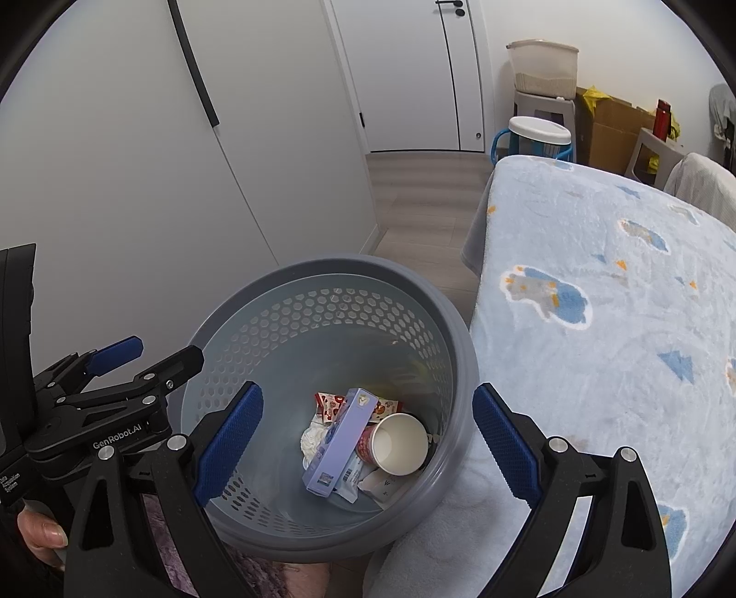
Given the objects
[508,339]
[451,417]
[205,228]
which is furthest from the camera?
[205,228]

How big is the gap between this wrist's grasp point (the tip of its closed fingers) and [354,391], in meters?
0.240

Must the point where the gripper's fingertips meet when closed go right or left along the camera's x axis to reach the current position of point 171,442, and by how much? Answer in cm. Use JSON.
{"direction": "left", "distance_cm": 6.0}

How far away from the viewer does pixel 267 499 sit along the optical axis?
22.8 centimetres

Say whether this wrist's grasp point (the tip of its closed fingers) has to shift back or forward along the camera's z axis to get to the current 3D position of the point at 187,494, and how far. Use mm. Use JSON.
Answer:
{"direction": "back", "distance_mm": 83}

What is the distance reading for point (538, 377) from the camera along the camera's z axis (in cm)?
16.7

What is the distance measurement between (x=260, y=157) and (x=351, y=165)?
385 mm

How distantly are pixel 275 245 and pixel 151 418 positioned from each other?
1.736 ft

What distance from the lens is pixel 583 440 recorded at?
0.128 metres

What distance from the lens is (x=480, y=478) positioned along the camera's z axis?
13.5 cm

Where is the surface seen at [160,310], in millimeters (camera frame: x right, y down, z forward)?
(-321, 4, 349)

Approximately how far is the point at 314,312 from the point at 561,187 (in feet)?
1.287

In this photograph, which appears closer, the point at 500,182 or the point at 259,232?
the point at 500,182

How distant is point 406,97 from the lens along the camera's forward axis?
4.431 ft

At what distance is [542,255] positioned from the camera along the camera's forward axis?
0.782 ft

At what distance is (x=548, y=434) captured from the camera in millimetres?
140

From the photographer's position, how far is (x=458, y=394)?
15.3 cm

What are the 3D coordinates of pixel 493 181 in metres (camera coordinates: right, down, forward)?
(0.184, -0.186, 0.357)

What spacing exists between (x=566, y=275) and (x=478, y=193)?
1.124 meters

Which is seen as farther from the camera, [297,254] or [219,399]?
[297,254]

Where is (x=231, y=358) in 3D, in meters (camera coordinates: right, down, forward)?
(-0.150, 0.055, 0.280)

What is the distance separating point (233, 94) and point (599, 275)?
23.90 inches

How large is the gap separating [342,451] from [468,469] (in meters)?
0.215

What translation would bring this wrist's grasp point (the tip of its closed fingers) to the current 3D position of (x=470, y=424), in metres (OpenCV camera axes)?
(0.057, 0.030, 0.014)

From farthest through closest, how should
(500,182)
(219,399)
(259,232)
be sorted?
(259,232) → (500,182) → (219,399)

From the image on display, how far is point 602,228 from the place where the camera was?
248 mm

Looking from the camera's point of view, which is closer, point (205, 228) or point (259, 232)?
point (205, 228)
